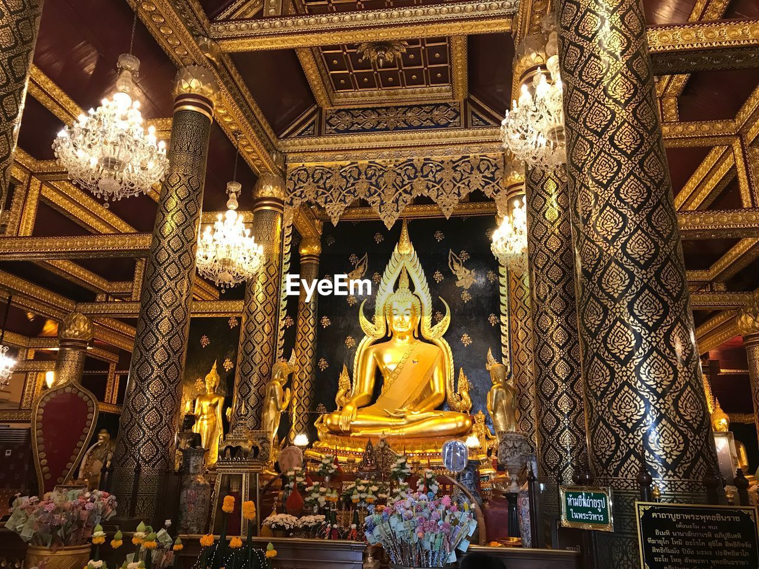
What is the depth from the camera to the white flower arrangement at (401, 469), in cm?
584.0
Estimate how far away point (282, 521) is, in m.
4.285
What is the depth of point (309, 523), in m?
4.336
